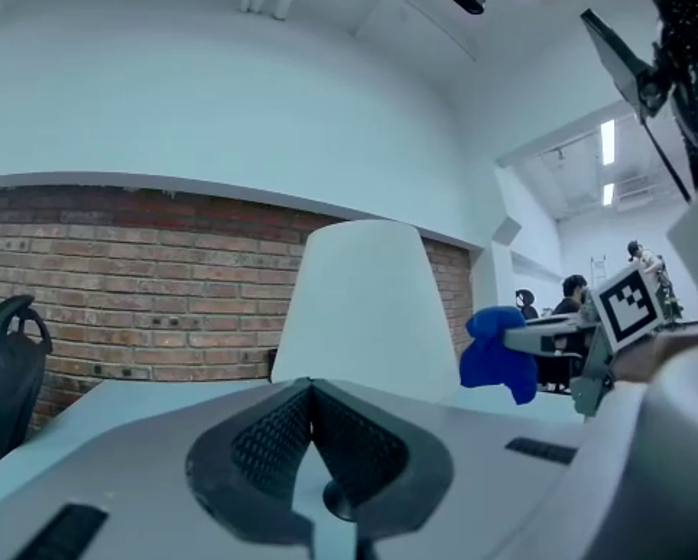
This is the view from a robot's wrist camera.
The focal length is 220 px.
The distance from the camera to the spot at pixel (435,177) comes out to 1361 millimeters.
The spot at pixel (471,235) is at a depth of 1534 millimeters.
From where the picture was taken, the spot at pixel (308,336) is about 198 millimeters away.
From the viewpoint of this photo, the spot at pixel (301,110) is 825 millimeters away.
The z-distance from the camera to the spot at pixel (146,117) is 449 millimeters.
